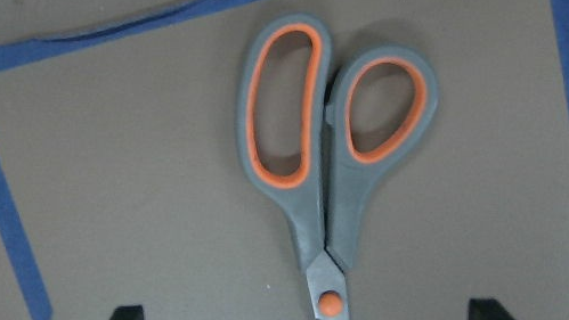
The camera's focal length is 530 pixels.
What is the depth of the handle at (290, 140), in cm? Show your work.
Real size: about 3.2 cm
Endpoints: (237, 139), (320, 142)
Size in pixels = sqrt((320 - 237)^2 + (142 - 139)^2) = 83 px
Distance from the camera = focal length * real size / size in pixels = 530 * 3.2 / 83 = 20.4 cm
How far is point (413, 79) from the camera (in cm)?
20.9
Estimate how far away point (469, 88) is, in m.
0.213
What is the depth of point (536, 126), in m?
0.217
